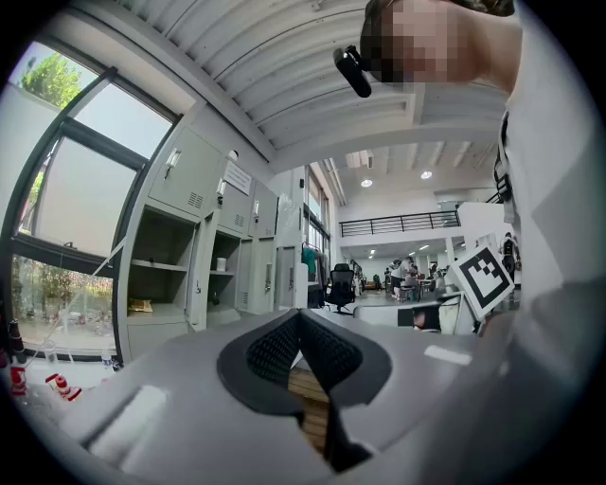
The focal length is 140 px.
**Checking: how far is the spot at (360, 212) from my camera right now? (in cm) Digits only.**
655.9

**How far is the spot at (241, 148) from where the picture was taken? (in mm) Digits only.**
1463

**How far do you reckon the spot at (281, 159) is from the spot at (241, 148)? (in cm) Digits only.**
56.6

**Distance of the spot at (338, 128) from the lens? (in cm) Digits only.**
150.8

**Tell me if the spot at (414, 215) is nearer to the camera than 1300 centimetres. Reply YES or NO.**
YES

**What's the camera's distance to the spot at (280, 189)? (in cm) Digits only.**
223.2

